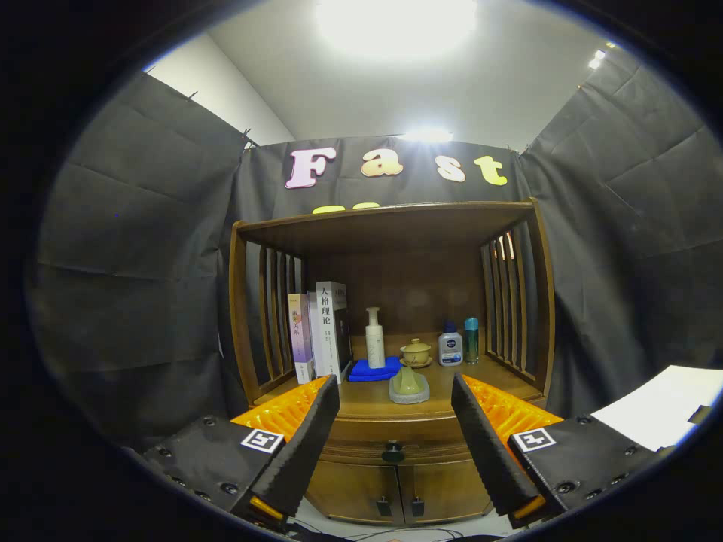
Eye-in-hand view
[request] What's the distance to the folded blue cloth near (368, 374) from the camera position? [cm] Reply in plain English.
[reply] The distance between the lens and the folded blue cloth near (368, 374) is 52.2 cm.
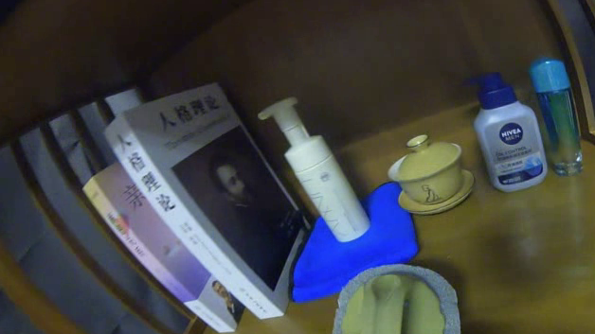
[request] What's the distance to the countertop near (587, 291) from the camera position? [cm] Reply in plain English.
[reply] The distance between the lens and the countertop near (587, 291) is 11.6 cm.
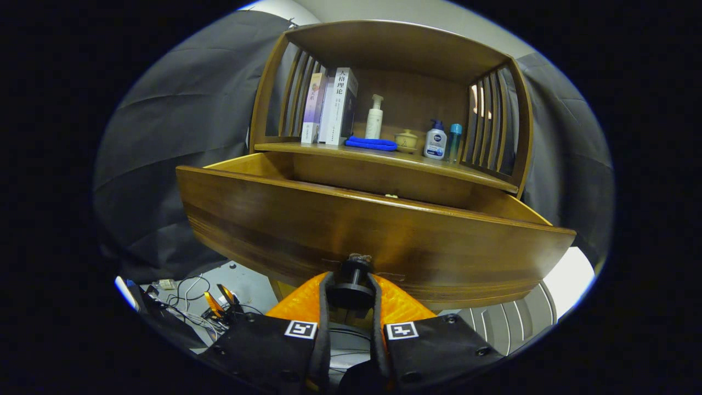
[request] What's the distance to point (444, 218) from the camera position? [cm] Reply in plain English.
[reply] The distance between the lens and point (444, 218) is 12.0 cm.
